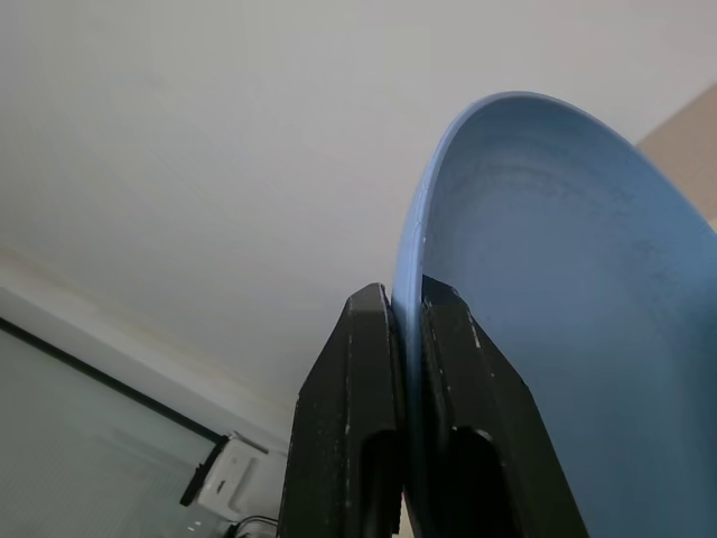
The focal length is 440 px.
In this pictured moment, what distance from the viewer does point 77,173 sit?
3.086ft

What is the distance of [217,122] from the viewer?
0.76 metres

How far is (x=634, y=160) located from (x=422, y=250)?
0.457 feet

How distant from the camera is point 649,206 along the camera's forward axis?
0.600 ft

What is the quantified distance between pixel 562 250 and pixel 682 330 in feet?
0.23

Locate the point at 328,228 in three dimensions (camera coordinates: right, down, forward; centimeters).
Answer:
(-4.6, -7.4, 84.1)

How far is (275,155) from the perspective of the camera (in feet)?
2.53

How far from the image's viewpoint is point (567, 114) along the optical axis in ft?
0.50

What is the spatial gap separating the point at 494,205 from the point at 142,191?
925mm

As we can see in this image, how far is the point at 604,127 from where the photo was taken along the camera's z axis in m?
0.16

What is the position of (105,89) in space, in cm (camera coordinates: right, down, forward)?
(-43.9, -31.5, 78.0)

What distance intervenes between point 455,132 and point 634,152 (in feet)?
0.34

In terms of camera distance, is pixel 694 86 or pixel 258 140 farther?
pixel 258 140

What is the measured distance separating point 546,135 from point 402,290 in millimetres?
105

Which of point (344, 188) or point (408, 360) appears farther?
point (344, 188)

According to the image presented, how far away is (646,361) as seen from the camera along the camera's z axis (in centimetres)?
17.5

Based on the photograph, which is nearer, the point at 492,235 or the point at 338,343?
the point at 338,343

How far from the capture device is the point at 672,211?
0.603 feet

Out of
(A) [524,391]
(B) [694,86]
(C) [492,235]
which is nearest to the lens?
(A) [524,391]

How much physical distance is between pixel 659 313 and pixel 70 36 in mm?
928

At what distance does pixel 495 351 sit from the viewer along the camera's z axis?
6.9 centimetres

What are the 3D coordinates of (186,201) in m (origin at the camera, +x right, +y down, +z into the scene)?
(-0.339, -0.134, 0.901)

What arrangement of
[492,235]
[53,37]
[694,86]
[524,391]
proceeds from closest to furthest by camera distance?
[524,391]
[492,235]
[694,86]
[53,37]
